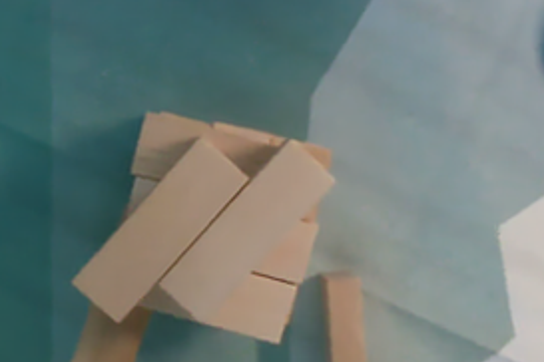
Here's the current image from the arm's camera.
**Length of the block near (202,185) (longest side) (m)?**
Roughly 0.075 metres

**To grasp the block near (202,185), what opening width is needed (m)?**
Roughly 0.024 metres

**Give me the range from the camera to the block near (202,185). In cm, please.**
Roughly 34.1 centimetres

